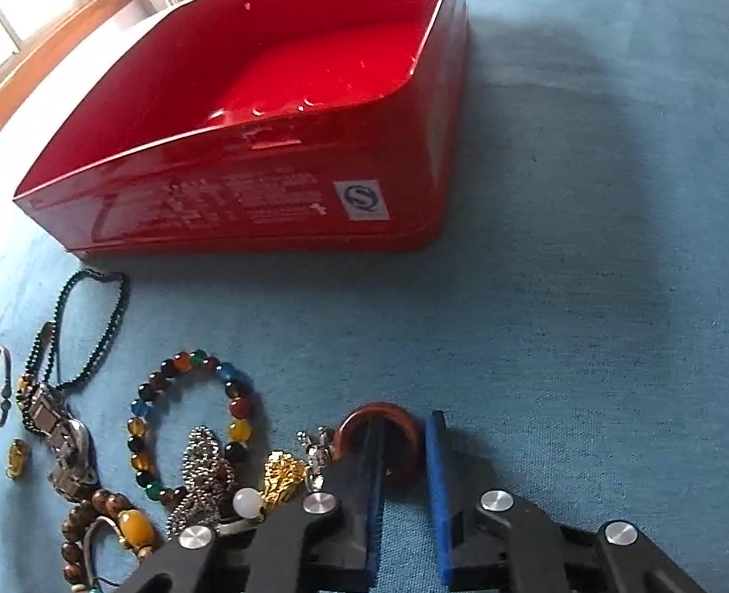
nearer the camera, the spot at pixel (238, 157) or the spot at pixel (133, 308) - The spot at pixel (238, 157).
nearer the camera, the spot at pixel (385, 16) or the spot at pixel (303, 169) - The spot at pixel (303, 169).
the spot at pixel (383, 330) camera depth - 143 mm.
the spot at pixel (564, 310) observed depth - 128 mm.
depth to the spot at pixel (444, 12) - 130 mm.
